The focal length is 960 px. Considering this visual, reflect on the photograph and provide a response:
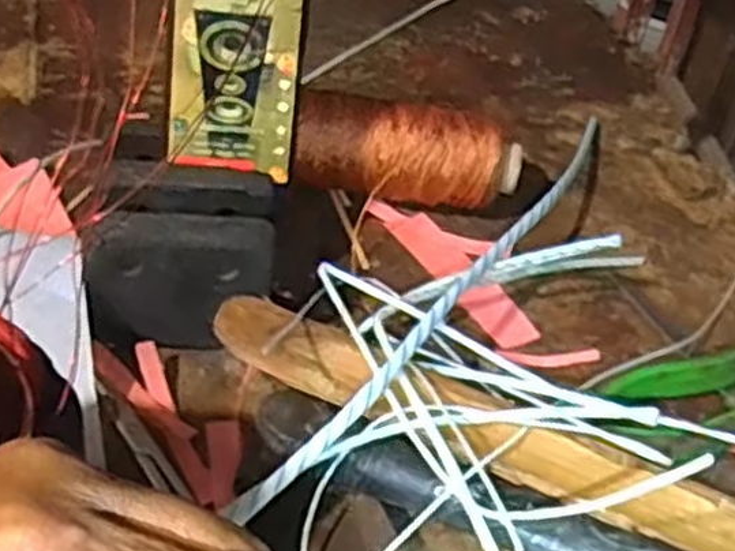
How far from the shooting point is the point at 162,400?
515 mm

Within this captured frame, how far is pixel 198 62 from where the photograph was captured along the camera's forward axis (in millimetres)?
537

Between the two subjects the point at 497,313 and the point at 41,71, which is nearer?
the point at 497,313

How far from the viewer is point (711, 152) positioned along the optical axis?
168.7 centimetres

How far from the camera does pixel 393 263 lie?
62.4 cm

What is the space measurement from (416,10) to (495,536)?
548 mm

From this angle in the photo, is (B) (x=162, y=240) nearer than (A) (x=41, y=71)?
Yes

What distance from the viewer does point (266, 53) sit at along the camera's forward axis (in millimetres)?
539

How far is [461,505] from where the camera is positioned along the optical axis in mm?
454

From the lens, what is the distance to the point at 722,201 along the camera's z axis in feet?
2.317

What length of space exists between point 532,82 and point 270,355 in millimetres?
407

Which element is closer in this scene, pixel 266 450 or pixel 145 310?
pixel 266 450

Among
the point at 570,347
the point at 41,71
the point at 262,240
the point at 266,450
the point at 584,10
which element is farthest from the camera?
the point at 584,10

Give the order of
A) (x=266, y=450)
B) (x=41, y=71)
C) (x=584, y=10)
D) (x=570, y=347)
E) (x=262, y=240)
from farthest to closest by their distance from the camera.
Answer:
(x=584, y=10) → (x=41, y=71) → (x=570, y=347) → (x=262, y=240) → (x=266, y=450)

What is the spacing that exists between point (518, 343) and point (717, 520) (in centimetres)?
15.0

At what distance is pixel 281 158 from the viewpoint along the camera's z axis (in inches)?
22.18

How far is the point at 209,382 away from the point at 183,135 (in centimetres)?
14.3

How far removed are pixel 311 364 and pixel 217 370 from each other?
70mm

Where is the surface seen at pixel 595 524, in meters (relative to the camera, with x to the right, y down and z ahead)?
(0.105, 0.115, 0.459)

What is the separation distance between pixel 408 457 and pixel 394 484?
14mm

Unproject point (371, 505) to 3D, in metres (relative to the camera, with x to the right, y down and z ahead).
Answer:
(0.002, 0.113, 0.482)

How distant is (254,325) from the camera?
505 millimetres

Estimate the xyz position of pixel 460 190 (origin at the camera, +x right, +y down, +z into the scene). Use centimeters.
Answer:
(6.0, -5.6, 62.9)
